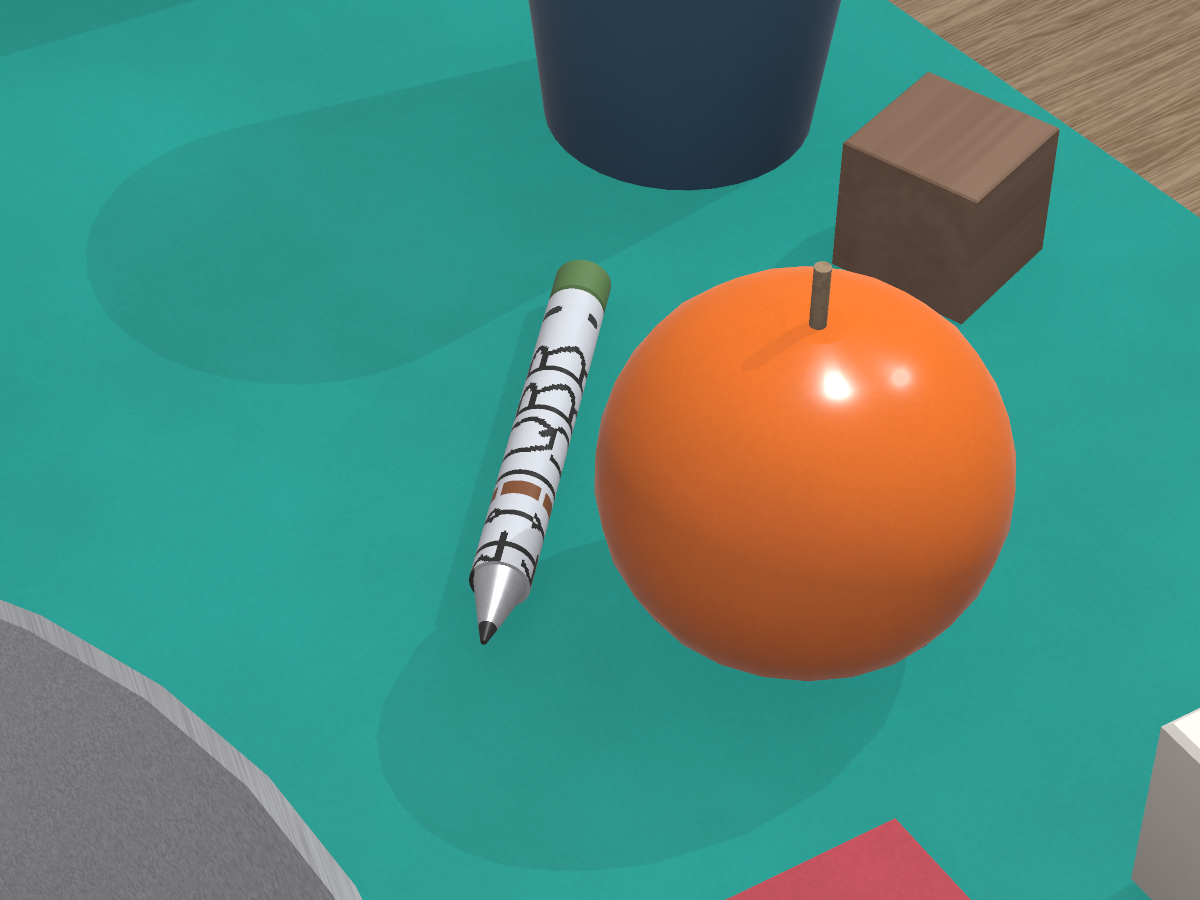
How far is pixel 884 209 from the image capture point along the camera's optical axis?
54.9 centimetres

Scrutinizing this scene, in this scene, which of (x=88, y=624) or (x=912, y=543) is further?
(x=88, y=624)

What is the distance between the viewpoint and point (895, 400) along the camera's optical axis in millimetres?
458

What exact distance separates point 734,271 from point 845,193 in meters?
0.024

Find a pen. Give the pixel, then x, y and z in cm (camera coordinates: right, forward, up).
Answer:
[538, 444], at (-0.9, 51.4, 0.1)

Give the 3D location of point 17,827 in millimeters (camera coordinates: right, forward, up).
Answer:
(-76, 434, -49)

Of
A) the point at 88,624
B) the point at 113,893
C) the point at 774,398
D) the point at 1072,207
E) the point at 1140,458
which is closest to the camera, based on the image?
the point at 113,893

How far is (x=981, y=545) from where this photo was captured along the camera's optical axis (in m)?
0.467

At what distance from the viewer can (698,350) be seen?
18.31 inches

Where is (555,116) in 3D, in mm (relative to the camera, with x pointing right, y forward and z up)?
(-8, 583, 58)

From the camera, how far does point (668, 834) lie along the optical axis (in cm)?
46.8

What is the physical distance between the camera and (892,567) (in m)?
0.458

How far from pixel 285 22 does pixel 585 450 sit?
0.129 metres

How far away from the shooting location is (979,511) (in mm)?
464

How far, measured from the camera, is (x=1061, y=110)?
2.137 metres

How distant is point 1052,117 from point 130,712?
0.241 m

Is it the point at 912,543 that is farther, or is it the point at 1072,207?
the point at 1072,207

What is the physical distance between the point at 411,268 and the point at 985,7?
1707 millimetres
